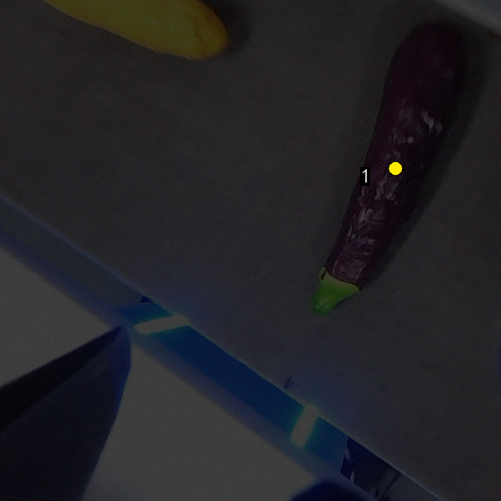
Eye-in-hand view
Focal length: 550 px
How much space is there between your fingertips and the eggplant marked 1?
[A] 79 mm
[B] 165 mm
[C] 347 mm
B

